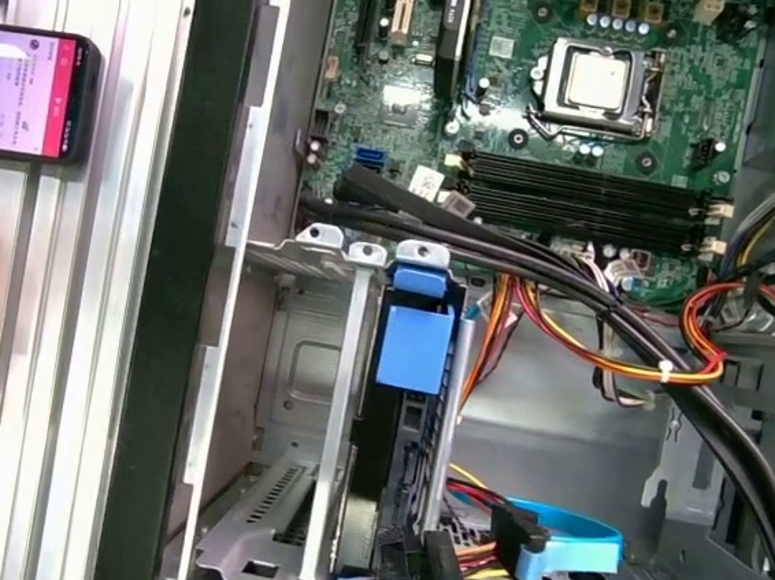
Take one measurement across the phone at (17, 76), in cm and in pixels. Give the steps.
Actual size ~ 7.9 cm
Endpoints: (7, 156), (24, 27)
Size in the image = sqrt((24 - 7)**2 + (156 - 27)**2) = 130 px
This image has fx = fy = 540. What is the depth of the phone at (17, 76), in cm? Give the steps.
Depth = focal length * actual size / size in the image = 540 * 7.9 / 130 = 32.8 cm
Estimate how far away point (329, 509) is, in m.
0.183
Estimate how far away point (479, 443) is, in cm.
33.0
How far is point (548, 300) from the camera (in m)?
0.324
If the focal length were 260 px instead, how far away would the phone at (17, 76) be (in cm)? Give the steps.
Depth = focal length * actual size / size in the image = 260 * 7.9 / 130 = 15.8 cm
